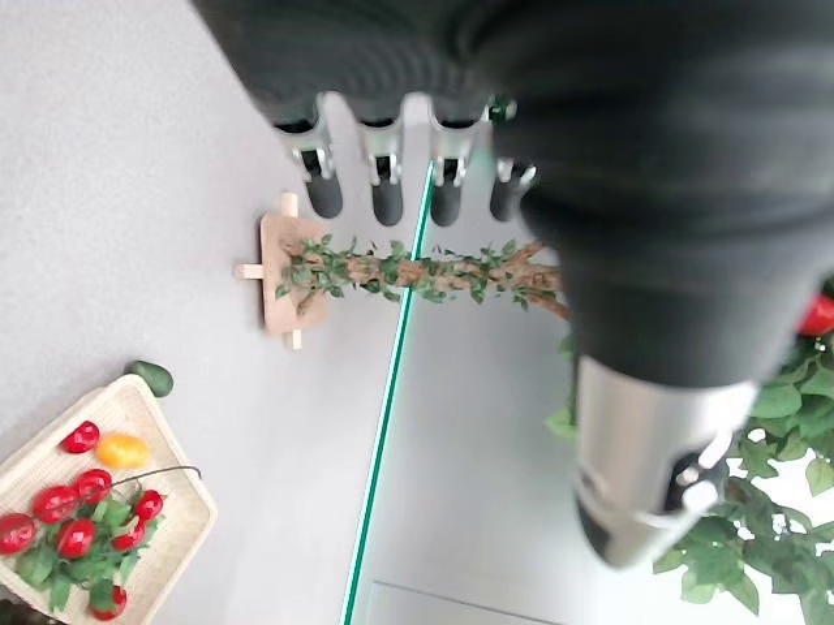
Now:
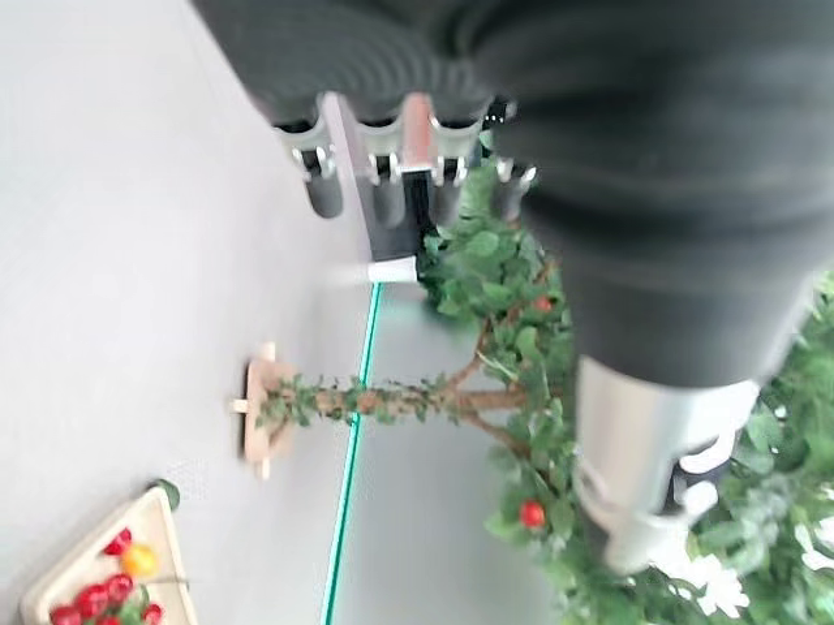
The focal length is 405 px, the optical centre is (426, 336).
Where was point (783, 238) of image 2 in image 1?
on the gripper
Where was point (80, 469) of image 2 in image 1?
[7, 350]
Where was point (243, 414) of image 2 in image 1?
[259, 281]
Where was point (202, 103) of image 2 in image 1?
out of view
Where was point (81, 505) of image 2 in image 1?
[20, 395]
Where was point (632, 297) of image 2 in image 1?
on the gripper
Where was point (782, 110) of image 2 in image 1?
on the gripper
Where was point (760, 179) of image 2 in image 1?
on the gripper
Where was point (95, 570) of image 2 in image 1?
[58, 467]
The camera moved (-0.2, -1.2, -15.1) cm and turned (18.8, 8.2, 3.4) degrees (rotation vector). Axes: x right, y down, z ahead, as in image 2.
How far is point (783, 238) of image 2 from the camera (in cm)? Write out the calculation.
Match in image 1: it moves with the camera, so can't triangulate
Estimated depth ~ 5.1 cm
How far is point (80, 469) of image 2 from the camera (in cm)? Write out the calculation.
Match in image 1: (7, 350)
Lens distortion: small
With the camera's turn undone = (7, 350) rotated by (-18.8, -8.2, -3.4) degrees = (-178, 543)
Shift in x = -178 - 80 = -258 px
Pixels from centre = -178 - 426 = -604 px
Depth = (focal length * move right - pixels from centre * move ahead) / shift = (405 * (-0.2) - (-604) * (-15.1)) / (-258) = (-81 - 9120.4) / (-258) = -9201.4 / (-258) = 35.7 cm
